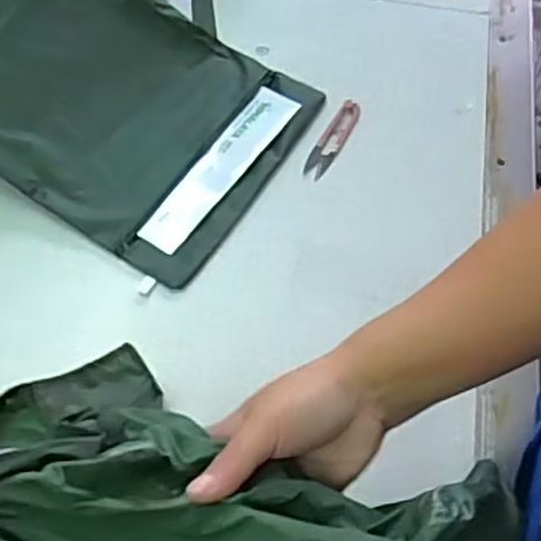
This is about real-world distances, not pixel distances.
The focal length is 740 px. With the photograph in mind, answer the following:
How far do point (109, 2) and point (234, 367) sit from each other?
1.337ft

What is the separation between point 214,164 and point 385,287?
7.87 inches

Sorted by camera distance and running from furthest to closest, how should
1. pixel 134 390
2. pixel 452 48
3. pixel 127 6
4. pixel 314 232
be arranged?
pixel 452 48, pixel 127 6, pixel 314 232, pixel 134 390

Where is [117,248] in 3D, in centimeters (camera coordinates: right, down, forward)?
(-13.6, -2.1, 66.2)

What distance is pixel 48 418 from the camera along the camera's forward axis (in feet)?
1.872

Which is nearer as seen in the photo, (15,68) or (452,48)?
(15,68)

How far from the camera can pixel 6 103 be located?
0.685m

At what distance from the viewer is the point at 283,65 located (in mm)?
793

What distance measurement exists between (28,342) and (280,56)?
406mm

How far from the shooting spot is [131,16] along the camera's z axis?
0.756 metres

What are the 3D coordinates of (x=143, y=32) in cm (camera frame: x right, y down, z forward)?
(-13.1, -24.7, 75.4)

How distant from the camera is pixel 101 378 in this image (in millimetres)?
592

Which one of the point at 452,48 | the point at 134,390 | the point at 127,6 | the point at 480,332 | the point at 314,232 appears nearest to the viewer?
the point at 480,332

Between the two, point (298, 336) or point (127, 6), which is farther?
point (127, 6)

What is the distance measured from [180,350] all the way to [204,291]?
0.189ft

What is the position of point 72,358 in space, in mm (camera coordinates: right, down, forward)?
(-158, 70, 606)

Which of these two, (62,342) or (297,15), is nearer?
(62,342)

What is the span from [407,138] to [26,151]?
14.70 inches

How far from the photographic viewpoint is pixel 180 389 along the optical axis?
0.595 meters

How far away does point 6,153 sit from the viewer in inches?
26.76

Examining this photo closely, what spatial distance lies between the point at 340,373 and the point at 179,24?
0.494 metres

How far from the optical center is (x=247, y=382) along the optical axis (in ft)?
1.988

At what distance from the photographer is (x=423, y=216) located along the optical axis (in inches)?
27.46
